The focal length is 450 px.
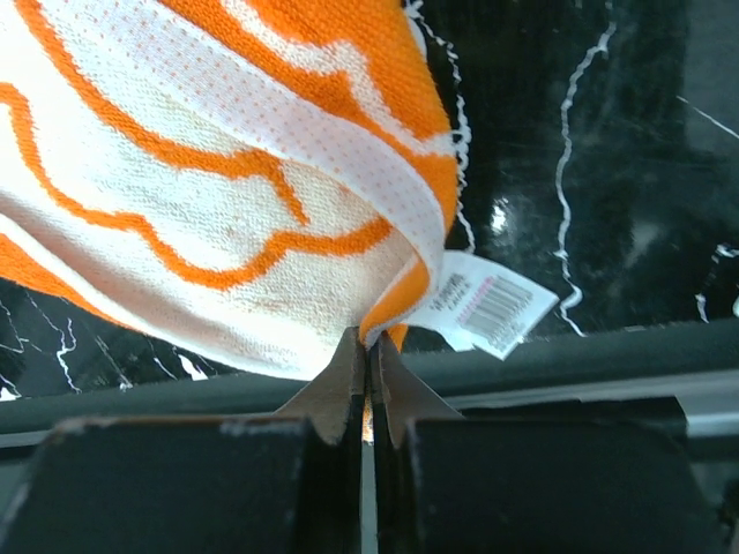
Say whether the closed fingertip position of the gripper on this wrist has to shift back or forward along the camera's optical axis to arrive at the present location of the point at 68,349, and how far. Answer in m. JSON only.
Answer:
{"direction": "forward", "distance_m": 0.033}

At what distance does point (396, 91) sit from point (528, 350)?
0.103 meters

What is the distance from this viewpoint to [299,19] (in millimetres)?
102

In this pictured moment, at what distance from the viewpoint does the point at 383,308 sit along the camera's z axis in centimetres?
12.7

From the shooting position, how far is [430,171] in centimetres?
11.4

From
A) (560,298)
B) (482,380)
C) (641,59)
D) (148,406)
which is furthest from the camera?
(148,406)

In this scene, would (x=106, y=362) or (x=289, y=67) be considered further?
(x=106, y=362)

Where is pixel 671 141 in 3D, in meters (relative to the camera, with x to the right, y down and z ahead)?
(0.073, -0.035, 0.110)

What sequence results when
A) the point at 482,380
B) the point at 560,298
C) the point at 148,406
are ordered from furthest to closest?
the point at 148,406, the point at 482,380, the point at 560,298

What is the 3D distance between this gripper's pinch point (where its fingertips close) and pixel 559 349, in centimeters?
6.9

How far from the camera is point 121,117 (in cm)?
11.8

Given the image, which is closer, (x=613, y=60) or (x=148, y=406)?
(x=613, y=60)

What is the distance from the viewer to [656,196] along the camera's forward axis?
118 mm

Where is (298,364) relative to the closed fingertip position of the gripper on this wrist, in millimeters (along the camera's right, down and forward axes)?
(-23, 8, 1)

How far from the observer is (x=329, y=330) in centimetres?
14.0

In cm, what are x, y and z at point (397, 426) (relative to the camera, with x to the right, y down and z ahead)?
(0.4, 2.3, 7.3)

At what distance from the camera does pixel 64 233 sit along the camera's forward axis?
0.138 metres

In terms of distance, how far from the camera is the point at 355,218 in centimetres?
12.4

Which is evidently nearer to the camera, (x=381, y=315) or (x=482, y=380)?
(x=381, y=315)

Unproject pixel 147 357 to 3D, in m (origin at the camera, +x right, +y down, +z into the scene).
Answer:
(-0.090, 0.030, 0.179)

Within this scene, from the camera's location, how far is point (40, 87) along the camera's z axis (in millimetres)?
116

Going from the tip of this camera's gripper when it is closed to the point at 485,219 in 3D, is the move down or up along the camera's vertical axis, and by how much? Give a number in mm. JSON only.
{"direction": "up", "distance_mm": 37}

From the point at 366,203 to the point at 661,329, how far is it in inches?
4.34

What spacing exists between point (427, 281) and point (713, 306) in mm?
86

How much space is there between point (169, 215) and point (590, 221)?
12.0 centimetres

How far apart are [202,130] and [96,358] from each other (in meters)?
0.119

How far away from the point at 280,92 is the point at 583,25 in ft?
0.233
